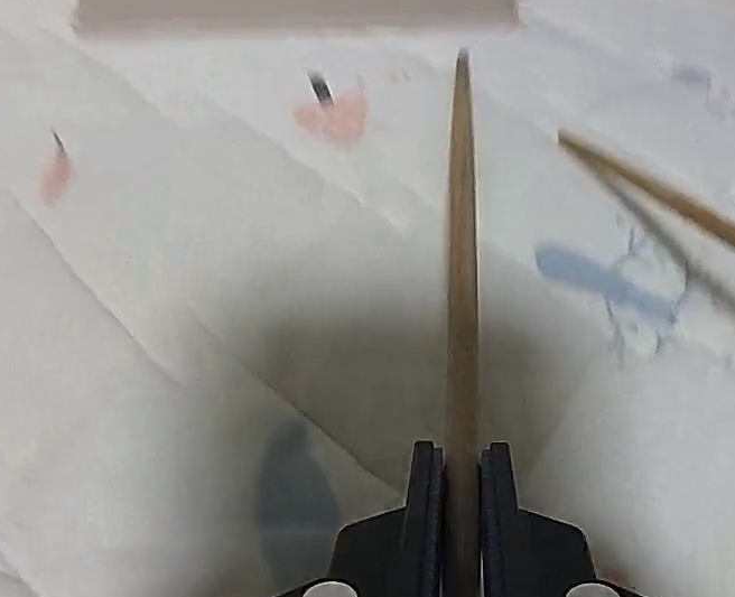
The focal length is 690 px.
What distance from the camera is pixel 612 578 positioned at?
139 millimetres

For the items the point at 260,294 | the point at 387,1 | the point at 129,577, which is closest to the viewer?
the point at 129,577

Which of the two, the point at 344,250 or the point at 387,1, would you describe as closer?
the point at 344,250

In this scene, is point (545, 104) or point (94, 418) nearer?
point (94, 418)

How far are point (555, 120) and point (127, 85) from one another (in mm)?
155

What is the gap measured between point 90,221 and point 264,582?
113mm

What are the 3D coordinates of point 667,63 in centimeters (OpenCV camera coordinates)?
(13.5, -10.9, 28.2)

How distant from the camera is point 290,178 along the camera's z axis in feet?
0.675

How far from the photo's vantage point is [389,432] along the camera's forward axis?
15.8cm

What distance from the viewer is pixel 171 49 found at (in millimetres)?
242

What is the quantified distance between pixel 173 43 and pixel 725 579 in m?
0.252

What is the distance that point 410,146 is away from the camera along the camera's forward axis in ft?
0.723

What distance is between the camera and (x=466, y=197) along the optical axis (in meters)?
0.200

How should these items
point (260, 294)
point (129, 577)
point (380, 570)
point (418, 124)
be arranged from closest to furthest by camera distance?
point (380, 570), point (129, 577), point (260, 294), point (418, 124)

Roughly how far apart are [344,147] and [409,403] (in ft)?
0.302

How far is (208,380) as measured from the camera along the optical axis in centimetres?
16.2

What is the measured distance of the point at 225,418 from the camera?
15.7 cm

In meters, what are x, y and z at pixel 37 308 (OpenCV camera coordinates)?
(-0.088, 0.003, 0.169)

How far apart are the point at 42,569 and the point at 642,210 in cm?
20.4

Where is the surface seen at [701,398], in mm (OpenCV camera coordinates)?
(91, 28, 172)

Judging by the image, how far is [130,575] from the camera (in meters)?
0.132

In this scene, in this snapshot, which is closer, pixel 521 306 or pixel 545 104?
pixel 521 306

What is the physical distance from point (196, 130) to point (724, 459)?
186mm
